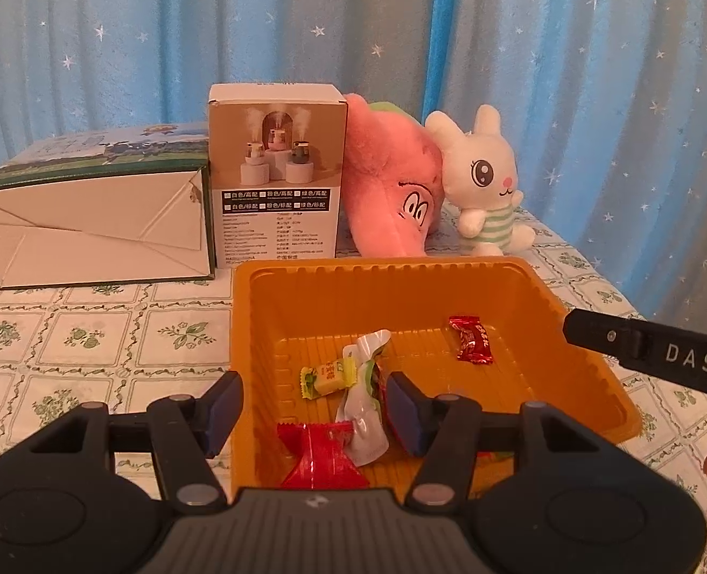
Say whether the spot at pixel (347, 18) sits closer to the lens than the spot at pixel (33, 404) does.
no
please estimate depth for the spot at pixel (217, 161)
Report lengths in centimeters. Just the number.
36.0
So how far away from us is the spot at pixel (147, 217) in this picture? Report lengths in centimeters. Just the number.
34.9
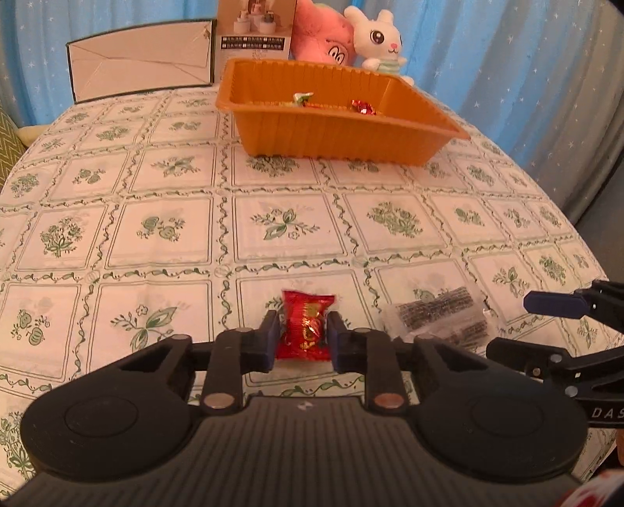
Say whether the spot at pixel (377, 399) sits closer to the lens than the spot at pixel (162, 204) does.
yes
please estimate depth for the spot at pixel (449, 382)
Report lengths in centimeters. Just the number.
6.2
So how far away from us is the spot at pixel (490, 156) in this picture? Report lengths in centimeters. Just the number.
41.5
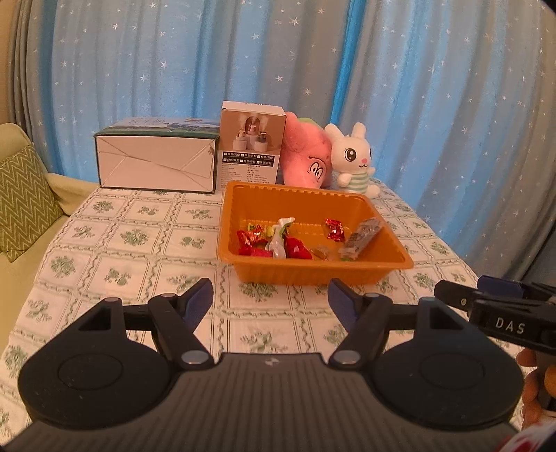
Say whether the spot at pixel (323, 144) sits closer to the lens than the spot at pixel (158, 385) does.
no
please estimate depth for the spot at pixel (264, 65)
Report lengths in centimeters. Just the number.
70.4
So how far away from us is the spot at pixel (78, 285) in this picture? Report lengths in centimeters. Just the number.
28.5
